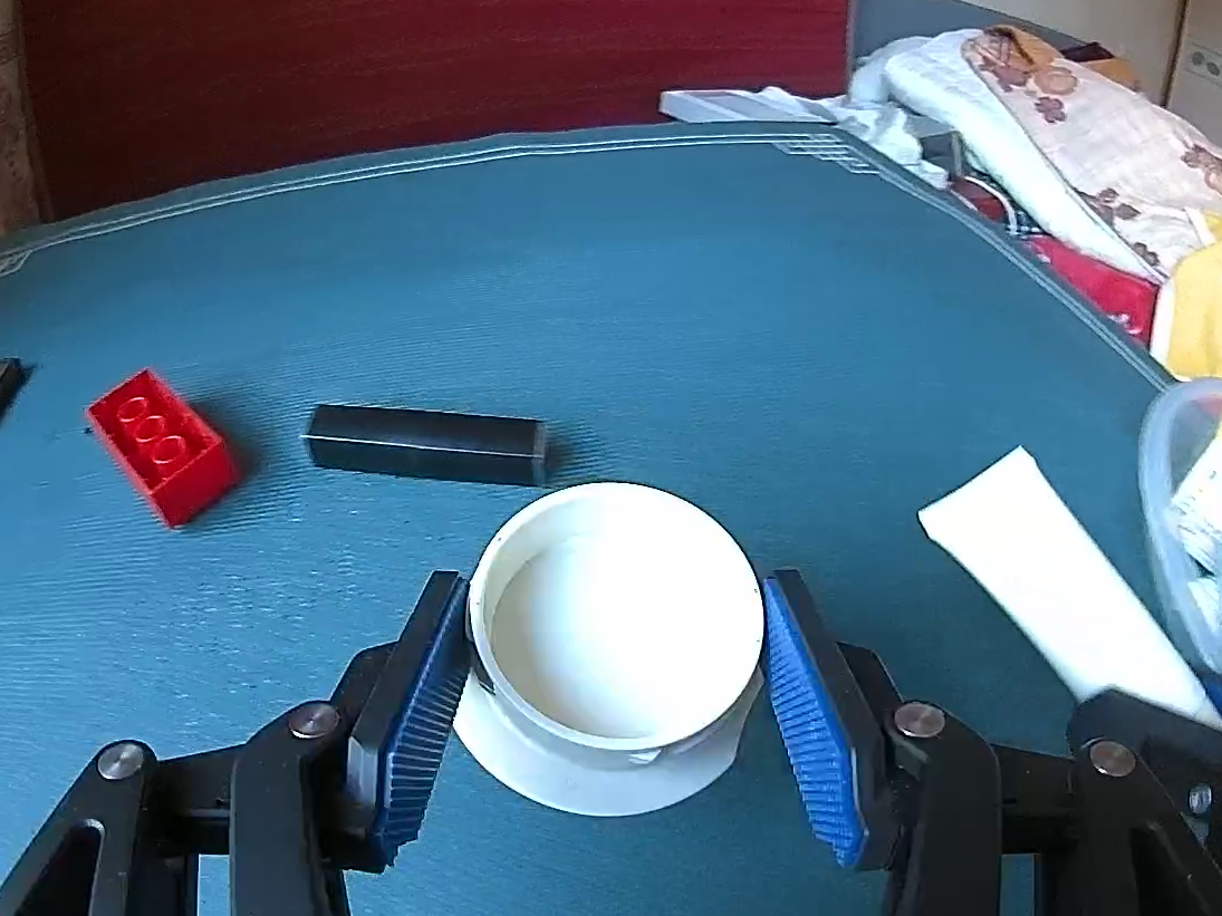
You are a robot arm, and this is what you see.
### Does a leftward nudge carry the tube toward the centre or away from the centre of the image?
toward the centre

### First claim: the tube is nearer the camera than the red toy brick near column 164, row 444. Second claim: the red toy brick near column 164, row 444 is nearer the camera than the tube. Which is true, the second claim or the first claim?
the first claim

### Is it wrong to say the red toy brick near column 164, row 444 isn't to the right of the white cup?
no

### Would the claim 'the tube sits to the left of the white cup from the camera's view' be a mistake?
yes

